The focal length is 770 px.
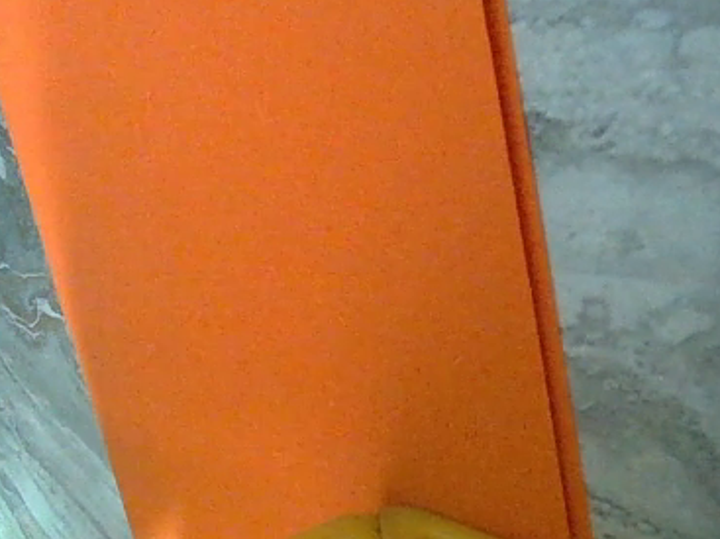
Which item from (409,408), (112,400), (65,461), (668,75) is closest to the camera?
(668,75)

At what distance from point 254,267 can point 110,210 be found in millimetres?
35

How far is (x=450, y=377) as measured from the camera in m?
0.079

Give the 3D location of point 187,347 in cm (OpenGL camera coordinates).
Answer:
(-2.6, -1.2, -11.5)

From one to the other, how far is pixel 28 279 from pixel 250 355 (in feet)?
0.240

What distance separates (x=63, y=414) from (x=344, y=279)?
0.101m

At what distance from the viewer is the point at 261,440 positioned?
0.355 feet

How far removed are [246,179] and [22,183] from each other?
0.232 ft

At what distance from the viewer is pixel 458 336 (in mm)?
77

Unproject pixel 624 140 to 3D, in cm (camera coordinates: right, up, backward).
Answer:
(2.1, 1.0, -6.0)

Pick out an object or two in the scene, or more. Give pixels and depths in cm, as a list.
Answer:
- sheet (267, 140): 8.8 cm

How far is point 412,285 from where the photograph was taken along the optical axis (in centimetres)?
7.9

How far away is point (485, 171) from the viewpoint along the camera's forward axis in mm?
69

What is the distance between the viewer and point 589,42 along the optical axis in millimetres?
60

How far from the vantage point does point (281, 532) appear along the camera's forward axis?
0.112 metres

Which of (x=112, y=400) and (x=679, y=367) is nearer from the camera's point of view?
(x=679, y=367)

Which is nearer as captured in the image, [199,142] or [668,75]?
[668,75]

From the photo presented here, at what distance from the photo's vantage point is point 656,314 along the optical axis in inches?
2.45
